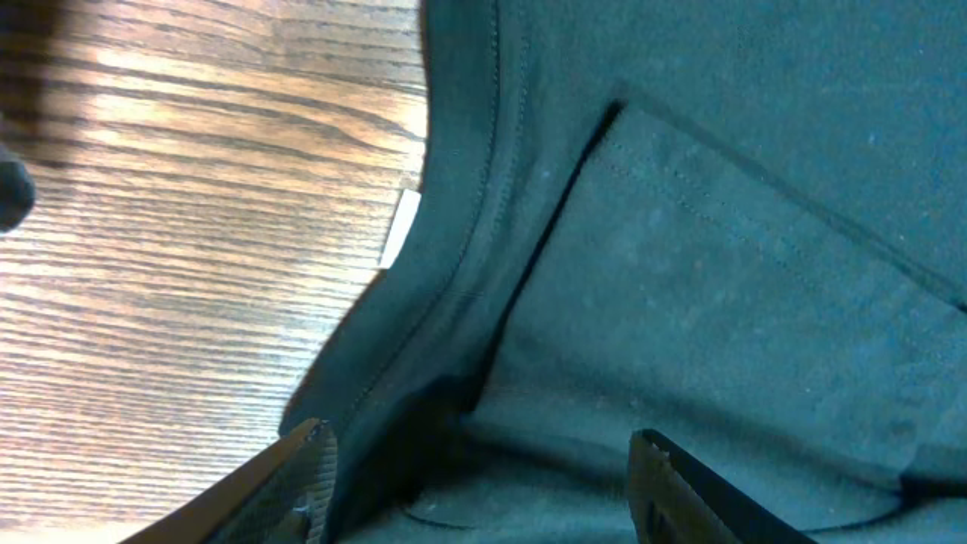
What three-part shift, in the hand's frame, reaches the white tag (mm)? -> left by 23 / up by 23 / forward by 77
Which side of the fingers is the black fabric at (x=680, y=271) on, and how far over (mm)? -> right by 68
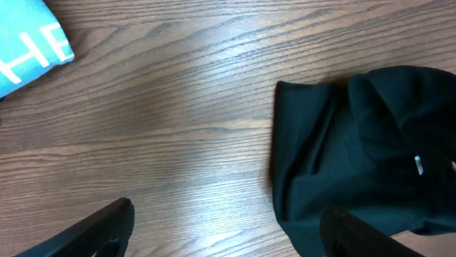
What three-part shift, in the hand's frame, reaches the light blue T-shirt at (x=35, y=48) (mm)? -> left by 157 / up by 49 / forward by 126
